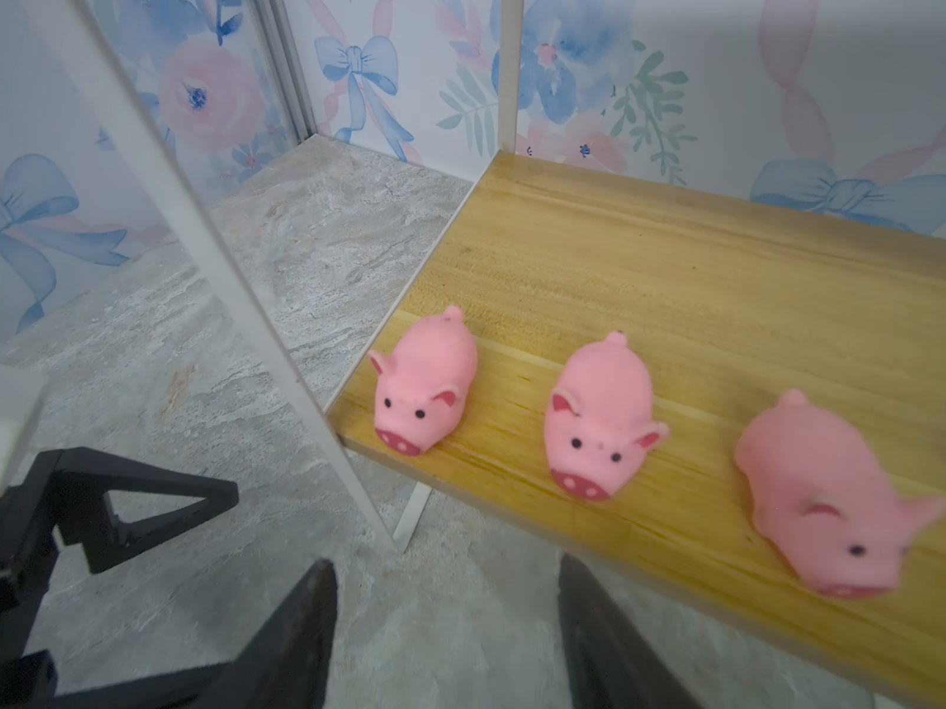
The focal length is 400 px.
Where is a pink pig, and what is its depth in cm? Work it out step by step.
Pixel: (829, 510)
Edges: (784, 555), (867, 447)
Size in pixels = √((867 - 784)² + (555 - 447)²) = 136 px
Actual size ≈ 3.5 cm
Depth = focal length · actual size / size in pixels = 400 · 3.5 / 136 = 10.3 cm
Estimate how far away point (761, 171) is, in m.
0.38
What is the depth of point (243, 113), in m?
0.58
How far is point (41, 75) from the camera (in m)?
0.39
